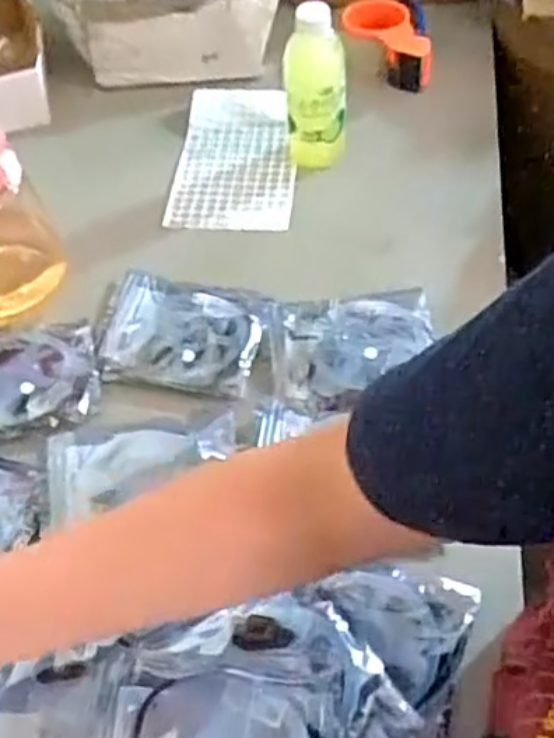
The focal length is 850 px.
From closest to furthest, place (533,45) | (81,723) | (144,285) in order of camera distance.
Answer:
(81,723) → (144,285) → (533,45)

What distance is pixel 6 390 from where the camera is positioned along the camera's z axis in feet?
2.317

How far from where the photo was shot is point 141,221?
83.8cm

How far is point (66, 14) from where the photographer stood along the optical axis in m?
0.981

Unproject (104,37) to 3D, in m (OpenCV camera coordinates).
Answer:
(-0.197, -0.378, 0.965)

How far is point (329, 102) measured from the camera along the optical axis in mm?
835

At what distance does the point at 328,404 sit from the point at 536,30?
1.777ft

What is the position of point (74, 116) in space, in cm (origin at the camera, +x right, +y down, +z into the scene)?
(-23.7, -29.6, 99.4)

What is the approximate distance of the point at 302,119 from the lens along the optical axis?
844 millimetres

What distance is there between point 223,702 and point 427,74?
0.758 m

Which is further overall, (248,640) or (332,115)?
(332,115)

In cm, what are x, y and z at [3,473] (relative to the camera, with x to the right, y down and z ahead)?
(-21.1, 8.0, 65.7)

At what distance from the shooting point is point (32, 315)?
778mm

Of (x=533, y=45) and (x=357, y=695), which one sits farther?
(x=533, y=45)

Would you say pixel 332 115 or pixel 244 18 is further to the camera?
pixel 244 18

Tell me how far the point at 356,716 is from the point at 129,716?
133 mm

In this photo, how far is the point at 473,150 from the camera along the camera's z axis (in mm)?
987

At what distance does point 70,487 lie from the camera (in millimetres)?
627

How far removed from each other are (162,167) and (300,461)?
652 millimetres

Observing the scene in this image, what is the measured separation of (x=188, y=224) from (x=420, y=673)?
49.1cm

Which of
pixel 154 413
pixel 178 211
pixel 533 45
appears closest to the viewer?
pixel 154 413

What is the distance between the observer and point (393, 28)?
976 millimetres

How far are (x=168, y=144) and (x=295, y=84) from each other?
208mm
